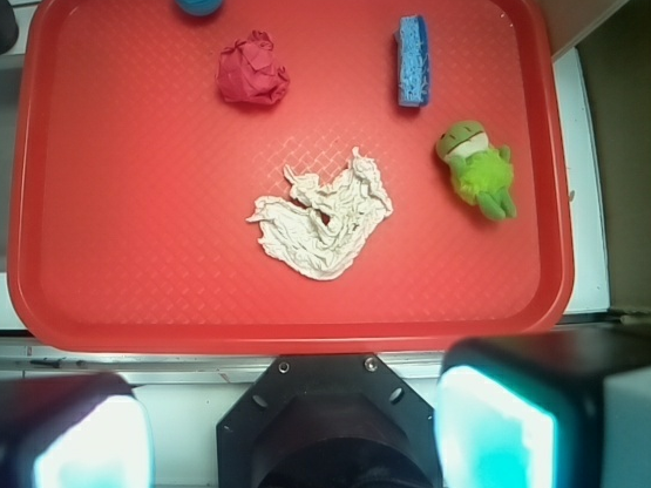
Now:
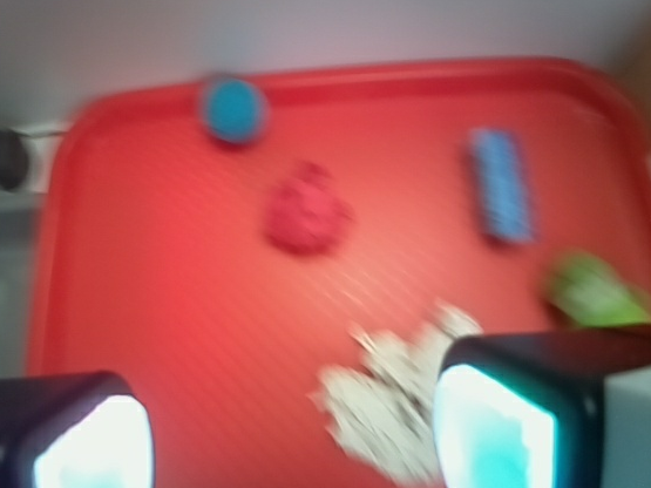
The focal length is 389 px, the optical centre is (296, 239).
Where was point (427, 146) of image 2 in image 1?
[359, 29]
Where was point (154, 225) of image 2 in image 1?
[124, 81]
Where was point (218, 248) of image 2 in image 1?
[178, 101]
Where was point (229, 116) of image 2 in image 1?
out of view
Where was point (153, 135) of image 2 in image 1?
[125, 5]
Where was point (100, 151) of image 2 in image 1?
[78, 17]
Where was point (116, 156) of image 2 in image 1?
[92, 22]
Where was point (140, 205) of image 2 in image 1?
[112, 64]
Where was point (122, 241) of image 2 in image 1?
[96, 93]
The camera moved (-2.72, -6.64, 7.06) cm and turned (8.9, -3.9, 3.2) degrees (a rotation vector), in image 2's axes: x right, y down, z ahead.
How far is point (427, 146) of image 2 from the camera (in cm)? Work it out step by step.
Match in image 1: (359, 29)
Lens distortion: small
Corrected for the turn = (359, 29) rotated by (-8.9, 3.9, -3.2) degrees = (372, 96)
Parallax in x = 372 - 427 = -55 px
Pixels from centre = 372 - 296 = 76 px
Depth = (focal length · move right - pixels from centre · move ahead) / parallax = (389 · (-2.72) - 76 · 7.06) / (-55) = (-1058.08 - 536.56) / (-55) = -1594.64 / (-55) = 29.0 cm
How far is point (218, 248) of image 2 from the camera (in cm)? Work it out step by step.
Match in image 1: (178, 101)
Lens distortion: small
Corrected for the turn = (178, 101) rotated by (-8.9, 3.9, -3.2) degrees = (205, 173)
Parallax in y = 173 - 248 = -75 px
Pixels from centre = 173 - 239 = -66 px
Depth = (focal length · move down - pixels from centre · move ahead) / parallax = (389 · (-6.64) - (-66) · 7.06) / (-75) = (-2582.96 - (-465.96)) / (-75) = -2117 / (-75) = 28.2 cm
